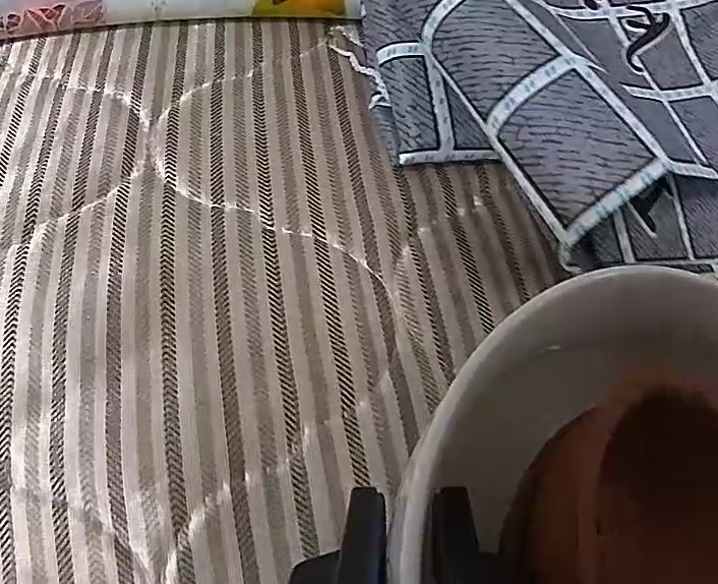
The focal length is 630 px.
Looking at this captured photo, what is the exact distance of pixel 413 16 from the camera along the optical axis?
0.200 metres

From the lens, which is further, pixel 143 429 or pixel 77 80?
pixel 77 80

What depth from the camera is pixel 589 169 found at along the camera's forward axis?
16.0cm

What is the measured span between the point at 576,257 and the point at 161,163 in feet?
0.476

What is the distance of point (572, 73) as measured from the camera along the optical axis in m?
0.167

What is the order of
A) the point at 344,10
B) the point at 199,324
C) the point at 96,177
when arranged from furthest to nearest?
the point at 344,10 > the point at 96,177 > the point at 199,324

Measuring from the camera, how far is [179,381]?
6.47 inches

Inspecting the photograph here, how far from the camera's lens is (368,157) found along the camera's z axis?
223mm

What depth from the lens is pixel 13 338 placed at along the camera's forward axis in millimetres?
162

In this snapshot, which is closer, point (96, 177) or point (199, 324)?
point (199, 324)

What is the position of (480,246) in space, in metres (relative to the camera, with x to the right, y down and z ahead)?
(0.041, -0.015, 0.208)

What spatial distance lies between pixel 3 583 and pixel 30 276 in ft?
0.298

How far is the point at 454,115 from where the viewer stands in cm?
21.3

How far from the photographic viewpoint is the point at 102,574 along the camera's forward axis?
5.23 inches

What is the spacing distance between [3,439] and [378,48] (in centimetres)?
18.0

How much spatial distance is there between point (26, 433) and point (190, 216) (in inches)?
3.34

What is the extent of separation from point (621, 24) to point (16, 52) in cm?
25.7

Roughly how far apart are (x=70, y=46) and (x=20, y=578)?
0.682 feet

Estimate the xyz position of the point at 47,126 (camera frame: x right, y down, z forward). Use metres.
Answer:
(-0.116, -0.063, 0.207)

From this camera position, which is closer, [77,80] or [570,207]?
[570,207]

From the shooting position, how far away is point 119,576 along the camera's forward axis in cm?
13.3

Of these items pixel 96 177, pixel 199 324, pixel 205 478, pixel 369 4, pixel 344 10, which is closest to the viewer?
pixel 205 478

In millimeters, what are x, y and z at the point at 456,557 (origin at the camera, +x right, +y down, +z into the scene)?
(14, 39, 87)
